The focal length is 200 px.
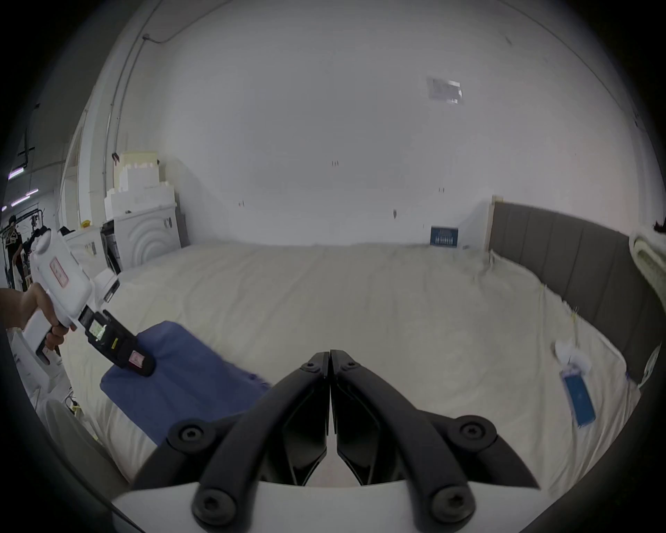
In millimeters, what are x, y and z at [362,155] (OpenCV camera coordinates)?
(160, -619, 983)

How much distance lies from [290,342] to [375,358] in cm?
17.4

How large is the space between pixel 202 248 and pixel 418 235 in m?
1.341

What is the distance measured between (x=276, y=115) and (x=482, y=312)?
4.615ft

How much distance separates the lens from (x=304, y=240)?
121.4 cm

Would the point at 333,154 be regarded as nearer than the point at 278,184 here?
Yes

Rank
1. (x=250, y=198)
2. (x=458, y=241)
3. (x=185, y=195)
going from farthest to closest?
(x=185, y=195) → (x=250, y=198) → (x=458, y=241)

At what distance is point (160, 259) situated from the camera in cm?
89.2

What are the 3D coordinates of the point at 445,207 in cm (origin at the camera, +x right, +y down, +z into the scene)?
(64.7, -34.4, 99.4)

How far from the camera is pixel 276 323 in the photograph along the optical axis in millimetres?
435

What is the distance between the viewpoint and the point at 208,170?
45.38 inches

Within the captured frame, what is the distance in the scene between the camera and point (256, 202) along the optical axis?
1182 mm

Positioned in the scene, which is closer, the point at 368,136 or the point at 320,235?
the point at 368,136

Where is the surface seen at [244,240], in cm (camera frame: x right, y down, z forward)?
(-63.0, -18.8, 129.0)

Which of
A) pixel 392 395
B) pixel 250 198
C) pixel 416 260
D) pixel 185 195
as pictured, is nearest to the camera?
pixel 392 395

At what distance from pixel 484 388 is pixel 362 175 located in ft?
3.527

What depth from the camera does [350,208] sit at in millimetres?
1100

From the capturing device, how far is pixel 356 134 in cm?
94.0

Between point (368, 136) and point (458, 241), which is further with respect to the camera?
point (458, 241)

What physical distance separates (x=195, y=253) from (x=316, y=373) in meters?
1.233

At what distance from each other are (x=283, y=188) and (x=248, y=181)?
26.4 centimetres

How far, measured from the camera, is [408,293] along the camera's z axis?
21.40 inches

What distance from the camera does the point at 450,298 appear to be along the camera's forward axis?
19.52 inches
